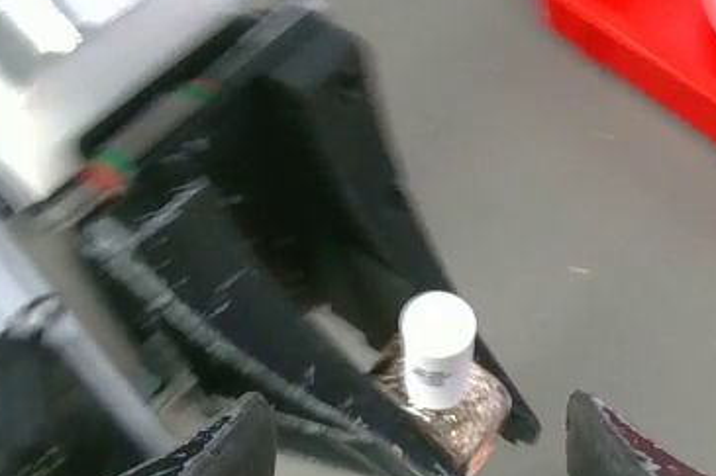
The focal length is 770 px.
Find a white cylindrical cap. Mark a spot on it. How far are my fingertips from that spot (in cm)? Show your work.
Where the fingertips would meet: pixel (422, 408), depth: about 14.9 cm
White cylindrical cap: pixel (438, 322), depth: about 16.4 cm
Forward = object depth - fingertip depth = 16.4 - 14.9 = 1.5 cm
Right of the fingertips: about 0.3 cm
Down from the fingertips: about -1.6 cm
Distance = sqrt(forward^2 + right^2 + down^2) = sqrt(1.5^2 + 0.3^2 + (-1.6)^2) = 2.2 cm
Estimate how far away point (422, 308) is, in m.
0.17
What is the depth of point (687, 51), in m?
0.56
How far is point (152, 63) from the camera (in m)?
0.15
